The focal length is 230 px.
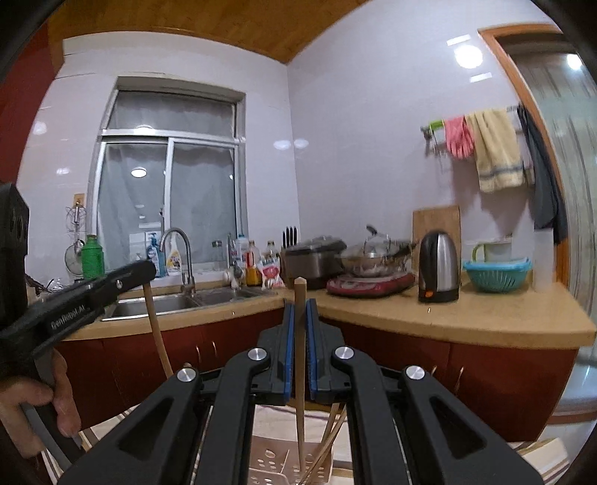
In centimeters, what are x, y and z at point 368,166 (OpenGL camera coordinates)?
(41.0, 51.0, -126.2)

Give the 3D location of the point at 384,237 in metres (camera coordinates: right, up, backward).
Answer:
(0.327, 0.054, -0.840)

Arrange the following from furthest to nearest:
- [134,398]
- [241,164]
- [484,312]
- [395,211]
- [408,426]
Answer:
[241,164] → [395,211] → [134,398] → [484,312] → [408,426]

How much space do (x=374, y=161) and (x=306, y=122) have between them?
78.3cm

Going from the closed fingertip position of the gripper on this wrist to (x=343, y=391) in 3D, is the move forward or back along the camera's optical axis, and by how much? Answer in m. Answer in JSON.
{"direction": "back", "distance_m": 0.063}

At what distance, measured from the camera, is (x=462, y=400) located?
0.388m

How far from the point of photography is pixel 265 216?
163.9 centimetres

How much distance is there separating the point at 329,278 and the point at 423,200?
620 millimetres

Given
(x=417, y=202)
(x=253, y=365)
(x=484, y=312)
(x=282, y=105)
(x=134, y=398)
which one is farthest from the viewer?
(x=282, y=105)

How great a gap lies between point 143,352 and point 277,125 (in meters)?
1.853

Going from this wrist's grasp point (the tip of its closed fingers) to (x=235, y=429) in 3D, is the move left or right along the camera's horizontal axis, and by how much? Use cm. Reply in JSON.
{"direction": "left", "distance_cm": 1.8}

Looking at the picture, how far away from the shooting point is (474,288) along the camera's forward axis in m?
0.703

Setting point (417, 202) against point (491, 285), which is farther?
point (417, 202)

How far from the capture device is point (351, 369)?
0.235 ft

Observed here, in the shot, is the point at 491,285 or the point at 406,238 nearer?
the point at 491,285

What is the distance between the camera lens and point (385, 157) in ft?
3.793

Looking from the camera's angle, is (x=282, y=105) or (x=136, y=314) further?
(x=282, y=105)

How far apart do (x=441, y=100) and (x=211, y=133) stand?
65.32 inches

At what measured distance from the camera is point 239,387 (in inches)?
2.46

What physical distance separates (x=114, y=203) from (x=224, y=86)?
1.233 meters

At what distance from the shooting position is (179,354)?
2.296 feet

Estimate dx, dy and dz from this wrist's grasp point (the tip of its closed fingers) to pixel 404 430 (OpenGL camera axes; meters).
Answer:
(0.033, -0.022, 0.077)

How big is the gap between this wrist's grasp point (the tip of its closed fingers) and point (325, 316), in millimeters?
693

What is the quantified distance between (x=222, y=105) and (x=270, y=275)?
156.5cm

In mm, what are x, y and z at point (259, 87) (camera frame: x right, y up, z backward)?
(-358, 1462, -1626)

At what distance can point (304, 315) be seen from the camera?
0.117m

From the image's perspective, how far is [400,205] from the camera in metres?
1.121
